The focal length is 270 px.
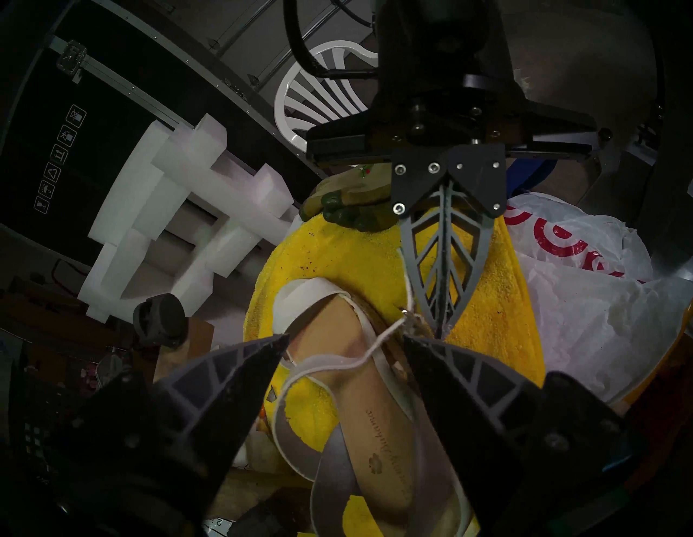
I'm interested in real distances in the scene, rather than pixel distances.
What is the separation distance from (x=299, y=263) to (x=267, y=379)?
9.00 inches

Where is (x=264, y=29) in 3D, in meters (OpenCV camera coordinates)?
(-0.769, -2.260, 2.150)

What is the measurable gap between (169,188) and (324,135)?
0.766 meters

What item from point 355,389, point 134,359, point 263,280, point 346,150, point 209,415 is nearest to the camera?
point 209,415

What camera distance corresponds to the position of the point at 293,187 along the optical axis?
1.209 meters

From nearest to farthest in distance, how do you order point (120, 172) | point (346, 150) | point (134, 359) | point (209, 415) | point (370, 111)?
point (209, 415) → point (370, 111) → point (346, 150) → point (120, 172) → point (134, 359)

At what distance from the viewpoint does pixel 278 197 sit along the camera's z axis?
0.851 metres

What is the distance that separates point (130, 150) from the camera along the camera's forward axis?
832 millimetres

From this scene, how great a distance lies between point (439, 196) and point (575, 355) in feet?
0.429

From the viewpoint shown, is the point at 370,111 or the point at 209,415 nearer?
the point at 209,415

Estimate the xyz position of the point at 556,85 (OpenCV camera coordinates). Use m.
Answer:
(1.109, -0.949, 1.104)

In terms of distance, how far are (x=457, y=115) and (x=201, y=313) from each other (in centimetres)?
117.6

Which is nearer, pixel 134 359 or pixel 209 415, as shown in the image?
pixel 209 415

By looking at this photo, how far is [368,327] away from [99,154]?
118.1 cm

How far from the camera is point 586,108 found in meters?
0.966

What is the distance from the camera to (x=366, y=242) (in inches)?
10.55

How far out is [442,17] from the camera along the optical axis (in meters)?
0.066

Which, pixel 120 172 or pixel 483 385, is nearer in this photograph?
pixel 483 385

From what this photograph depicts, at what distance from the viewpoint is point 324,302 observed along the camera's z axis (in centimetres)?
24.1

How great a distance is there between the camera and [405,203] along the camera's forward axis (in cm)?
11.9

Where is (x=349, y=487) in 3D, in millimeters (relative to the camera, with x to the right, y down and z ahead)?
(3, 127, 135)

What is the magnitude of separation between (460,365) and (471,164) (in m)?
0.082

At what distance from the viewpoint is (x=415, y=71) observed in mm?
97
